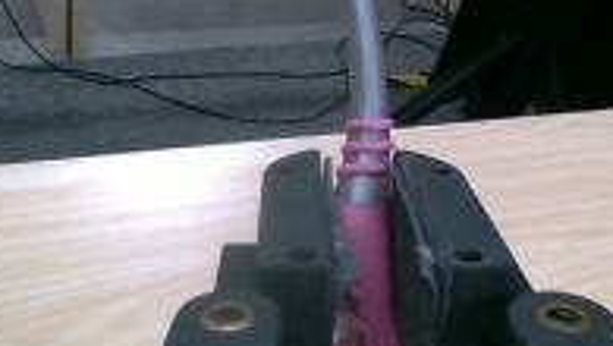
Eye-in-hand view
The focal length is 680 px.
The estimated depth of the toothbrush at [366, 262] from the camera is 0.09 m.
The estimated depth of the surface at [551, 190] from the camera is 0.45 m.
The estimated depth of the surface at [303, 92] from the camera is 1.68 m.
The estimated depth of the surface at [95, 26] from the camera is 1.62 m.
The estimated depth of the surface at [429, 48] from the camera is 1.96 m.
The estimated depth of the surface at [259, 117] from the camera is 1.56 m.
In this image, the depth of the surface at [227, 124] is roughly 1.51 m.
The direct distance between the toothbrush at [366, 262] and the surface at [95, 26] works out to 1.64 m.
